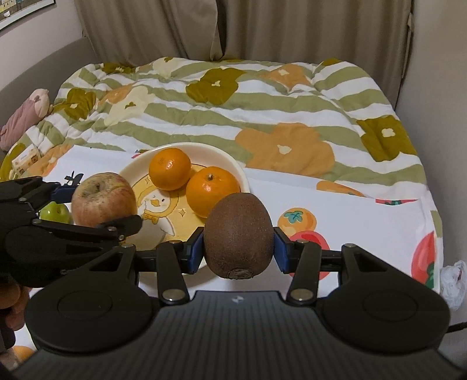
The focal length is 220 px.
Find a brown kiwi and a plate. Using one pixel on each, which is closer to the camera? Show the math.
Brown kiwi: pixel (239, 231), depth ~ 11.8 cm
Plate: pixel (166, 212), depth ~ 26.7 cm
Depths: 11.8 < 26.7
Closer to the camera: brown kiwi
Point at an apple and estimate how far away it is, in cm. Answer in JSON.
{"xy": [104, 197], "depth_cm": 16.5}
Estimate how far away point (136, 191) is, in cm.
29.4
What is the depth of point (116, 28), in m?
1.079
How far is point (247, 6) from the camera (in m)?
0.888
